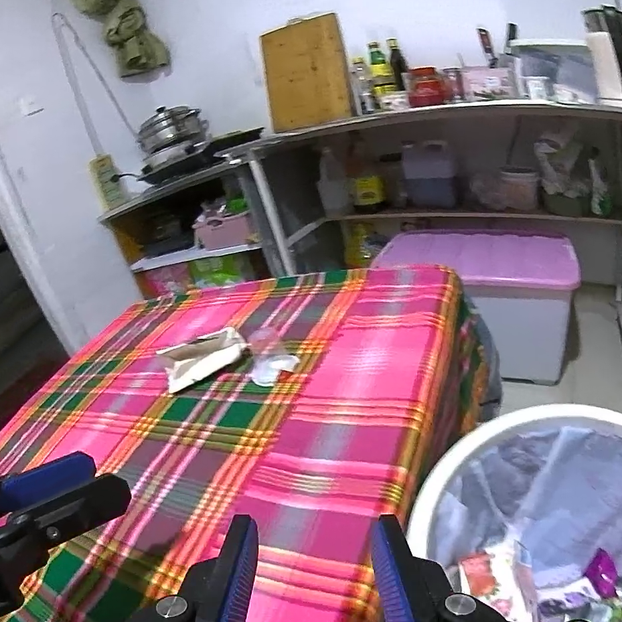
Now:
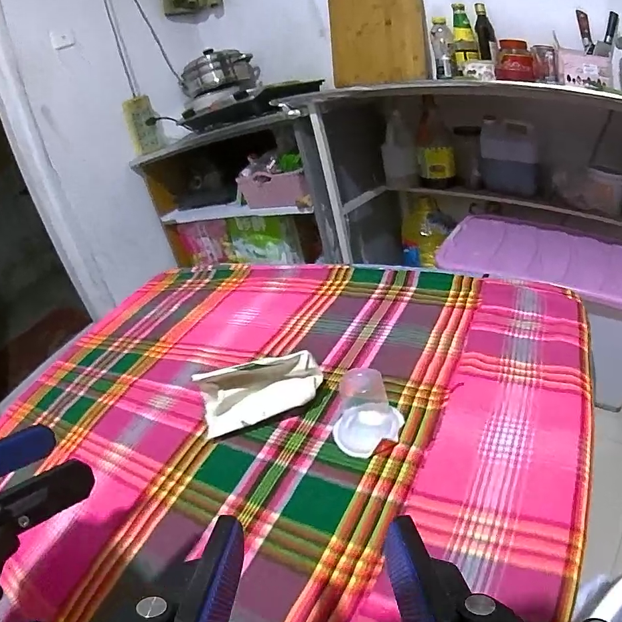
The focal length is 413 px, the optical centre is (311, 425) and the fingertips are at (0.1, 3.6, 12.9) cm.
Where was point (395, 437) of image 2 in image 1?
[291, 370]
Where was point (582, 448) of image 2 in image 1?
[428, 357]
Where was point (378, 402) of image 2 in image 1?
[282, 354]
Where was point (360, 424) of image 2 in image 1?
[269, 368]
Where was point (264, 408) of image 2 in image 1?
[208, 369]
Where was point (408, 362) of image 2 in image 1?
[307, 330]
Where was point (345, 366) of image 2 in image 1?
[264, 340]
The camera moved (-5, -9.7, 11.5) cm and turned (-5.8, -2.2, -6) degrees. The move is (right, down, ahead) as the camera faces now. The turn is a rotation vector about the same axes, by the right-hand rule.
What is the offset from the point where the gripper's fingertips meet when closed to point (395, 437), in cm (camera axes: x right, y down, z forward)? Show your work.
In image 1: (291, 370)
Lens distortion: small
Without the rotation = (291, 370) rotated by (5.8, 2.2, 6) degrees = (315, 326)
Shift in y = 326 - 437 = -111 px
Pixels from centre = 326 - 425 = -99 px
Depth = (focal length * move down - pixels from centre * move ahead) / shift = (413 * (-9.7) - (-99) * 11.5) / (-111) = (-4006.1 - (-1138.5)) / (-111) = -2867.6 / (-111) = 25.8 cm
Right of the camera = (x - centre x) * depth / focal length = (395 - 311) * 25.8 / 413 = 5.2 cm
Down from the camera = (y - centre y) * depth / focal length = (437 - 425) * 25.8 / 413 = 0.7 cm
From the fingertips = (right, down, depth) - fingertips = (5.2, 0.7, 25.8) - (0.1, 3.6, 12.9) = (5.1, -2.9, 12.9) cm
Would the fingertips close on that exact spot? no
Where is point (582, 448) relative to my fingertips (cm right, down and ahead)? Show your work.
In image 1: (428, 357)
Lens distortion: too large to triangulate
Depth ≈ 22.1 cm
Right of the camera ≈ 17.2 cm
Down from the camera ≈ 1.4 cm
From the fingertips = (right, down, depth) - fingertips = (17.2, 1.4, 22.1) - (0.1, 3.6, 12.9) = (17.1, -2.2, 9.2) cm
Would the fingertips close on that exact spot? no
